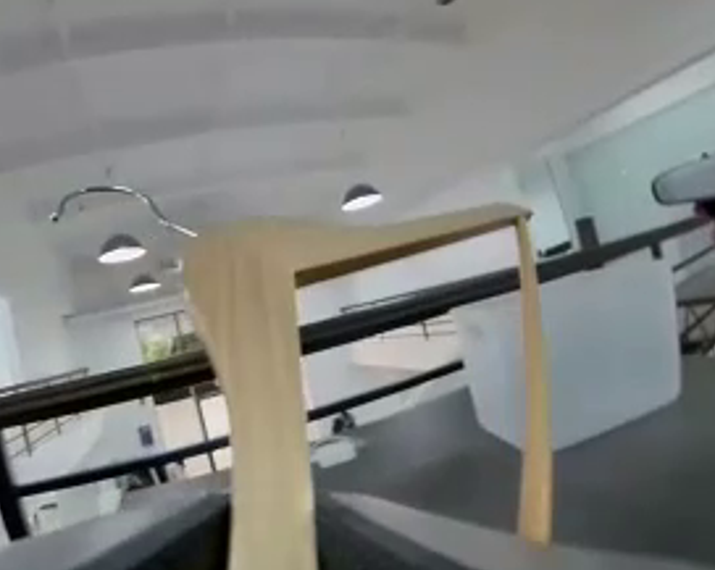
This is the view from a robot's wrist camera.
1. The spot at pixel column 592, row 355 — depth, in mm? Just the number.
593
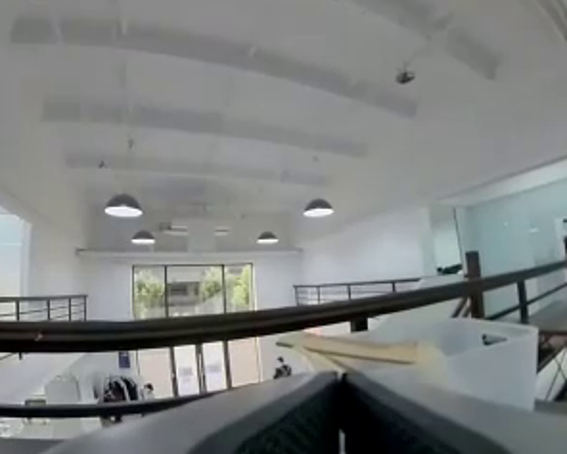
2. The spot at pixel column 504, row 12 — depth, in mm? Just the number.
2191
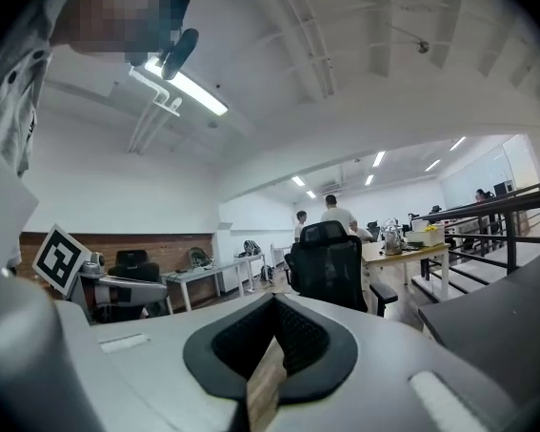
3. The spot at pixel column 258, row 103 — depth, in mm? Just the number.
2276
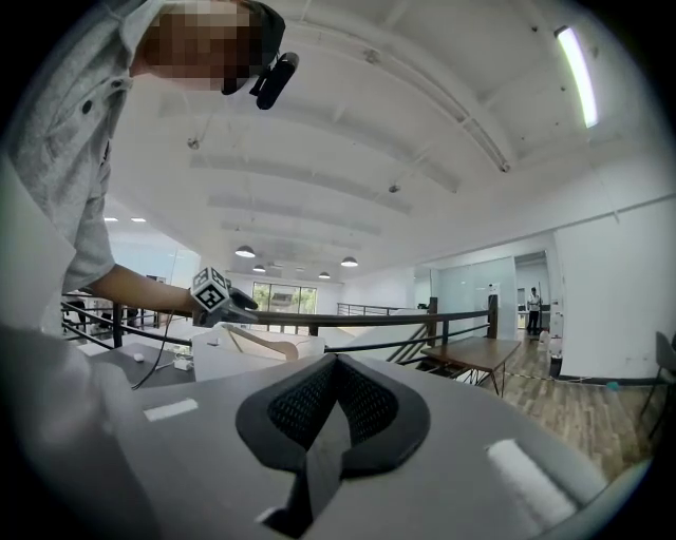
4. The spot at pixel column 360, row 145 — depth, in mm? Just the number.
2452
